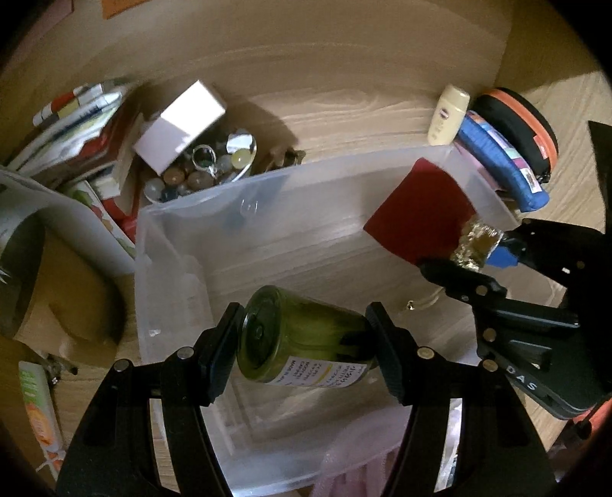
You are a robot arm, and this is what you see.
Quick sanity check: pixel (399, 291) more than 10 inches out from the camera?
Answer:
no
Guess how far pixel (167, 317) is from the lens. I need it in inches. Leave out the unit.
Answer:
4.3
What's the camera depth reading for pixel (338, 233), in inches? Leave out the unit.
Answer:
8.0
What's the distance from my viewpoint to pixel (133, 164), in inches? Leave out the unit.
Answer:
5.4
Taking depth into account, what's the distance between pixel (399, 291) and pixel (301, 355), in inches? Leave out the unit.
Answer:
4.9
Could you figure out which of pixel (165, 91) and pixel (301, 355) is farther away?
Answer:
pixel (165, 91)
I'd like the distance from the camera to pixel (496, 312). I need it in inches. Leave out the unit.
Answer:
3.4
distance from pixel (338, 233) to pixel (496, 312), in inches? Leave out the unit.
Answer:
5.6
